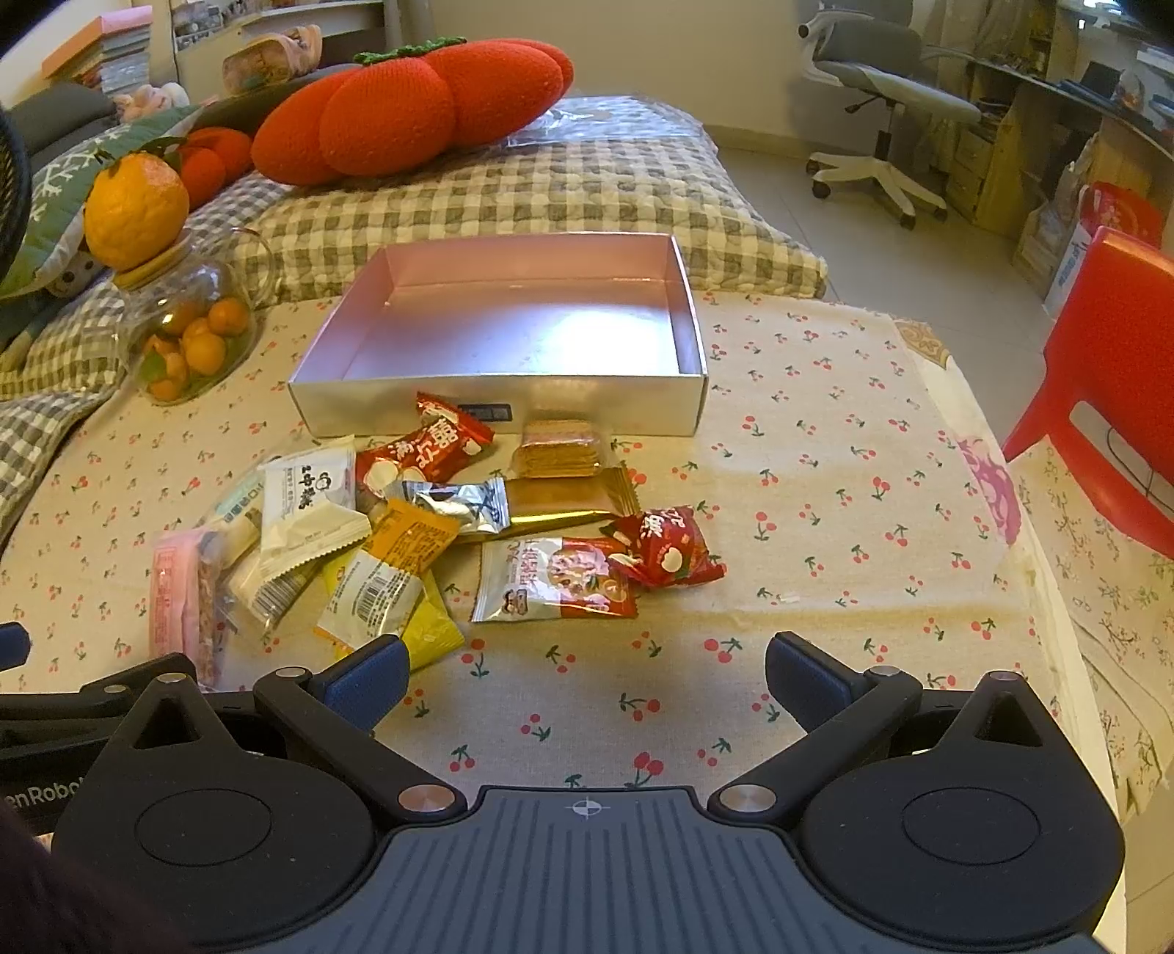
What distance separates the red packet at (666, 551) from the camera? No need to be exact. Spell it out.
nine inches
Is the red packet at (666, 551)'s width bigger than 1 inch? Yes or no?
yes
